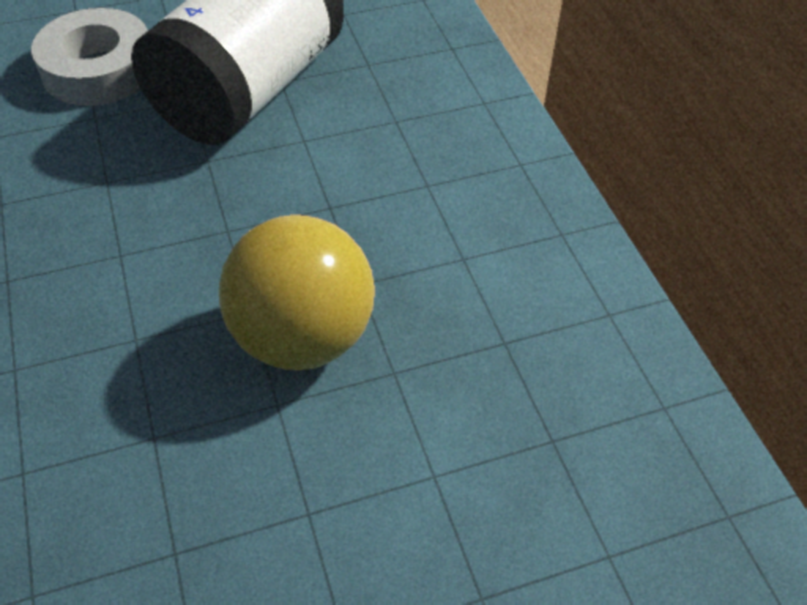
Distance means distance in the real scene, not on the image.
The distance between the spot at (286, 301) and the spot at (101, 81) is 22 centimetres.
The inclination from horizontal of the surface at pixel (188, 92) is 90°.
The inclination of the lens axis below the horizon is 52°.
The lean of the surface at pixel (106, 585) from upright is 90°.
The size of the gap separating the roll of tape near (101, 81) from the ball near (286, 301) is 16 centimetres.
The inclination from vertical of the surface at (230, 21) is 65°.
